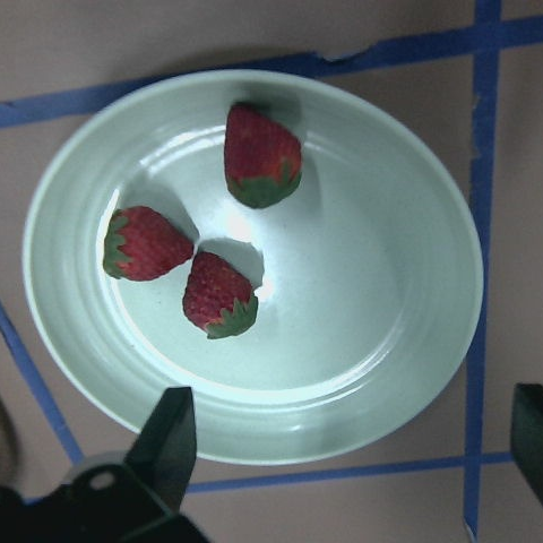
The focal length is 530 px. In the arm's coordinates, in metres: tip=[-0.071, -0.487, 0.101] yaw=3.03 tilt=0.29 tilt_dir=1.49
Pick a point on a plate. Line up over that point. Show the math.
Plate: pixel (364, 263)
Spot straight below the gripper: (341, 261)
Offset right in the image ≈ 0.010 m
Offset up in the image ≈ -0.001 m
Image right, in the arm's axes = (cos(yaw), sin(yaw)) = (cos(3.03), sin(3.03)) = (-0.994, 0.111)
Image up, in the arm's axes = (-sin(yaw), cos(yaw)) = (-0.111, -0.994)
Move = offset right · image right + offset up · image up = 0.010 · (-0.994, 0.111) + (-0.001) · (-0.111, -0.994) = (-0.010, 0.002) m
Goal = tip + move = (-0.071, -0.487) + (-0.010, 0.002) = (-0.081, -0.485) m
Length of the move = √((-0.010)² + 0.002²) = 0.010 m
Lined up already (within 0.02 m)? 0.010 < 0.02, so yes
